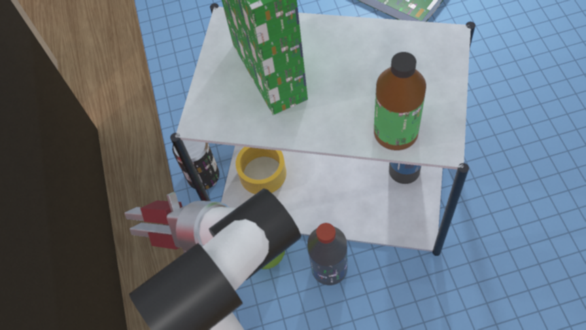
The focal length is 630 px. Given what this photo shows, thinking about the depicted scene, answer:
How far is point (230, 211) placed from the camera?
2.504ft

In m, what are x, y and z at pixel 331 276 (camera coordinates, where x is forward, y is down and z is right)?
(1.076, 0.191, 0.067)

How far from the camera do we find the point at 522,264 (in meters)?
1.106

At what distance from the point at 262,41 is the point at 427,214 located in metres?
0.536

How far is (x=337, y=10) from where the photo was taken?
1.422 m

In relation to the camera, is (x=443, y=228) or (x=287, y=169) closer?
(x=443, y=228)

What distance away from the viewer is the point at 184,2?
147.5cm

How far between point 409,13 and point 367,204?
1.500 ft

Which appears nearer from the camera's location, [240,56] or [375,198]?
[240,56]

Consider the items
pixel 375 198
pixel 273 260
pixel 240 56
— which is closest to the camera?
pixel 240 56

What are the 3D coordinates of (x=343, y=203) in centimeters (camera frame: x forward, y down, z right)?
(118.4, 7.3, 9.5)

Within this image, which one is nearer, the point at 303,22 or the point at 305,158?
the point at 303,22

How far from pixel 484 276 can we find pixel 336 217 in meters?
0.281

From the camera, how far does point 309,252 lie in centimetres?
102.5

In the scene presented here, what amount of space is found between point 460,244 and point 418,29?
0.402 m

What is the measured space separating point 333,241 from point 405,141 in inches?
8.98

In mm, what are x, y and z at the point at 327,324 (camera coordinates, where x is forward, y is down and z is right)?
(1085, 275, 59)

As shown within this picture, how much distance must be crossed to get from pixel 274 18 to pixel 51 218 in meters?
1.043

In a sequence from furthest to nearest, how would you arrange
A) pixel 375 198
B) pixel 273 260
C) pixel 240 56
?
pixel 375 198
pixel 273 260
pixel 240 56

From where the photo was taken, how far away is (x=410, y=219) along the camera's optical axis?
45.59 inches

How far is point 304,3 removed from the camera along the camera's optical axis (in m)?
1.441

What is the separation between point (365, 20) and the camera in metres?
0.989

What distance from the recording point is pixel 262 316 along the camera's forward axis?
1.101 m
